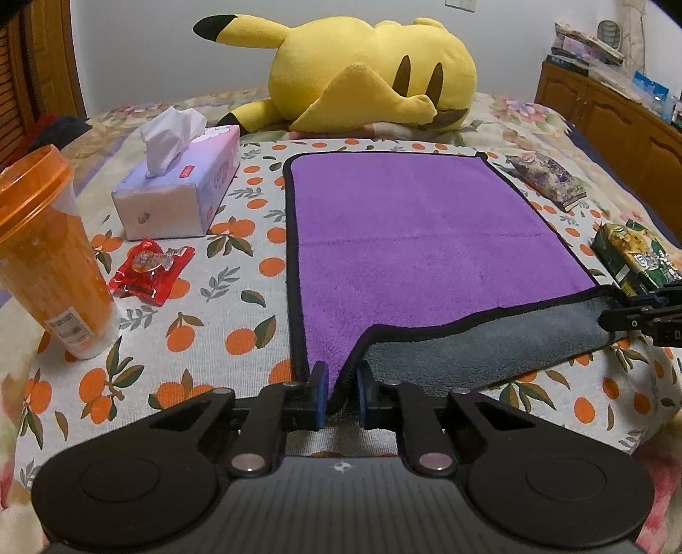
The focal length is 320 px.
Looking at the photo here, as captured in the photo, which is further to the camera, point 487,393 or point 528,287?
point 528,287

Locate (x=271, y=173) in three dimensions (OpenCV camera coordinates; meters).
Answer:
(-0.087, -0.146, 0.351)

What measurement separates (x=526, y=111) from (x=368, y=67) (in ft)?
2.344

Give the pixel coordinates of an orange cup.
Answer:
(51, 252)

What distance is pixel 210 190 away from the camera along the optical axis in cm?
25.9

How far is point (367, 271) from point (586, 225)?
344mm

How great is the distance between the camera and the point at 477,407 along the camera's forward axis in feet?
0.266

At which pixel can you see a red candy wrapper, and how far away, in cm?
[149,271], 21.2 cm

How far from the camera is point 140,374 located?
0.170 metres

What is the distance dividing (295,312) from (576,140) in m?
1.002

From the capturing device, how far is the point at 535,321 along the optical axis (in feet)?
0.657

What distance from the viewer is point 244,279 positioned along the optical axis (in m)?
0.231

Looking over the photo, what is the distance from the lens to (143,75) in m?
1.057

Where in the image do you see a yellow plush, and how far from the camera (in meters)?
(362, 73), 0.361 meters

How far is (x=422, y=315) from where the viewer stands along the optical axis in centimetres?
21.3

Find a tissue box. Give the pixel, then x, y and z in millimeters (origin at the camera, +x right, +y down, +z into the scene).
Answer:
(179, 188), at (-135, -88, 225)

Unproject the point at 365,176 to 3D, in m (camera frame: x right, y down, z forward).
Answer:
(0.024, -0.135, 0.344)

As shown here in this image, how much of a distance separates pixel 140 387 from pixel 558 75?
2068 mm

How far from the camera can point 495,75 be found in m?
1.301

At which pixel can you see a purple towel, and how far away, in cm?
(409, 230), 27.8 cm

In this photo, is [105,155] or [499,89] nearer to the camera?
[105,155]

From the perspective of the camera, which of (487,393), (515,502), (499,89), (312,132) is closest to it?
(515,502)
